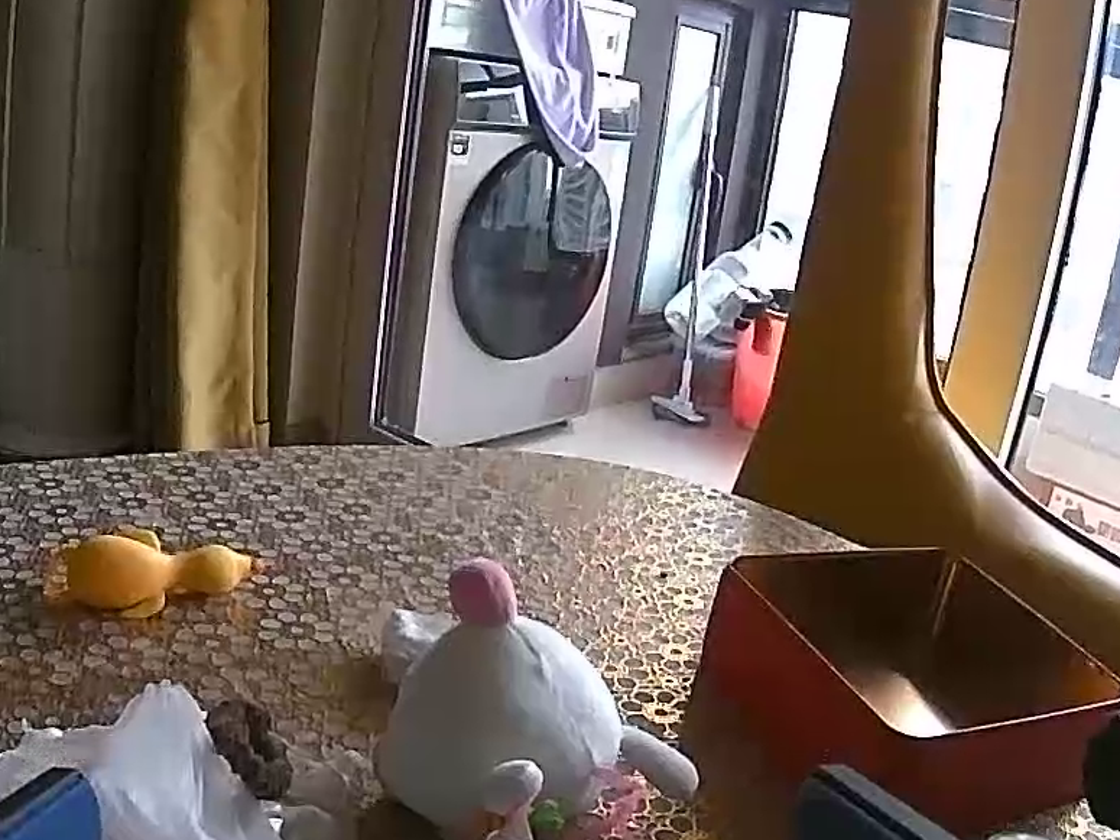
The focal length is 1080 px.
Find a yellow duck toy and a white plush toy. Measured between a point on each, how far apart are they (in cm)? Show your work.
Yellow duck toy: at (117, 570), depth: about 56.4 cm
White plush toy: at (496, 694), depth: about 41.2 cm
Gap across the image: about 20.1 cm
Depth gap = 56.4 - 41.2 = 15.2 cm
Straight-line distance = sqrt(gap across the image^2 + depth gap^2) = sqrt(20.1^2 + 15.2^2) = 25.2 cm
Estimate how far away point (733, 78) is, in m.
2.67
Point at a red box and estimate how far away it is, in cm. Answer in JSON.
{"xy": [905, 668], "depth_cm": 62.0}
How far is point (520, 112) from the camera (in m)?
2.00
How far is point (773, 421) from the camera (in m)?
1.10
